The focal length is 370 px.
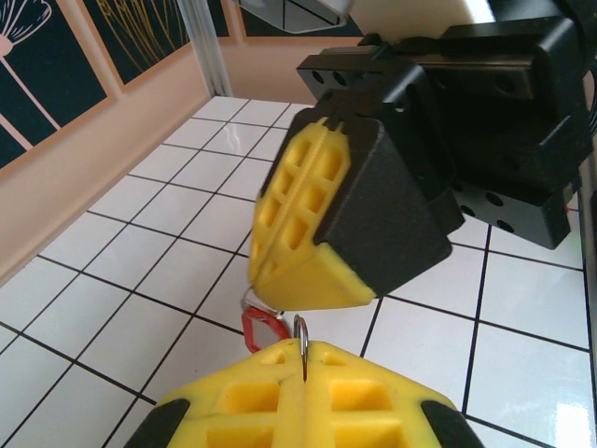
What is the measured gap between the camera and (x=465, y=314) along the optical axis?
1.281ft

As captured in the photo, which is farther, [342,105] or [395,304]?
[395,304]

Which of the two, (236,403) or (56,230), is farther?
(56,230)

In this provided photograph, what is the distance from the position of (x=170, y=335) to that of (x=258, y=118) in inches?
18.74

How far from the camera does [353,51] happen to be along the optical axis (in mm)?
137

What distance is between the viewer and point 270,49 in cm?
78.0

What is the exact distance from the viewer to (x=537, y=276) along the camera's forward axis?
16.08 inches

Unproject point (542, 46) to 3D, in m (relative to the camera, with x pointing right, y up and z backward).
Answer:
(0.055, 0.040, -0.082)

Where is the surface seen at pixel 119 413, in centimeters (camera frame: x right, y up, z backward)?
(-17.9, -19.0, -36.9)

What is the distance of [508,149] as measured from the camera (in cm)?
10.0

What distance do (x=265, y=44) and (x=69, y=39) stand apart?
36.7cm

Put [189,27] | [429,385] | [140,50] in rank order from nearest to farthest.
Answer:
[429,385], [140,50], [189,27]

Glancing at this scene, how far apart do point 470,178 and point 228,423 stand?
0.349 ft

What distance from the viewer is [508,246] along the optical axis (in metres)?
0.442

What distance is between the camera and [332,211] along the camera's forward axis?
107 millimetres

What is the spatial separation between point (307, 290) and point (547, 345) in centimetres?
34.7

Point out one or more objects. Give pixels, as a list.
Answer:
- thin wire keyring (300,329)
- little red plastic tag (263,327)

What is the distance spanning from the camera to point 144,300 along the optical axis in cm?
46.5
